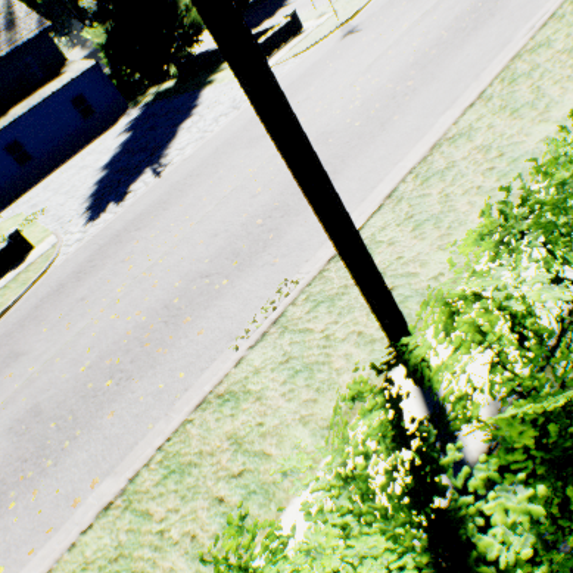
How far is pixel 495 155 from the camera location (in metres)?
6.70

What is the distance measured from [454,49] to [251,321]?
7998 mm

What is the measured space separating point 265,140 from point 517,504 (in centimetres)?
1112

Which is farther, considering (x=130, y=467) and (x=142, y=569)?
(x=130, y=467)

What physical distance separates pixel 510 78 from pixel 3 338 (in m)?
12.1

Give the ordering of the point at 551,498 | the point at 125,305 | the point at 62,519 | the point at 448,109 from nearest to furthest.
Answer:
the point at 551,498
the point at 62,519
the point at 448,109
the point at 125,305

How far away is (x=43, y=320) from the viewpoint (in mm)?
10675

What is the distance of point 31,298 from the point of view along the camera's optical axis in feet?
39.8

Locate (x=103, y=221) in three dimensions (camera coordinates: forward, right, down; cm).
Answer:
(1391, -563, -202)

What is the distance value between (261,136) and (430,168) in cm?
642

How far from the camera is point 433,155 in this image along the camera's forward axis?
24.5 ft

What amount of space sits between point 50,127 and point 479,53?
87.4 feet

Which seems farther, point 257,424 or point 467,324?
point 257,424

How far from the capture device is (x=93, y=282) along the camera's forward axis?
1082 centimetres

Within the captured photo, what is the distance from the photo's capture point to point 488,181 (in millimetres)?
6370

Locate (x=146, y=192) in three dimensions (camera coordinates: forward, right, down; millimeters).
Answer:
(13941, -4323, -2926)

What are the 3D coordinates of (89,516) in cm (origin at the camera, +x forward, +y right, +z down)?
(556, -229, 261)

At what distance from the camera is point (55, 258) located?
1355 cm

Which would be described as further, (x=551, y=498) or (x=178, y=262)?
(x=178, y=262)

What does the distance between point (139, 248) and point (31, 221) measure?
36.7 feet

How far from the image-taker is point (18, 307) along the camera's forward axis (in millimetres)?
12187

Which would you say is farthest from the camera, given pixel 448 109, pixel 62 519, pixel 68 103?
pixel 68 103

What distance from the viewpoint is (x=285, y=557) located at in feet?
9.57
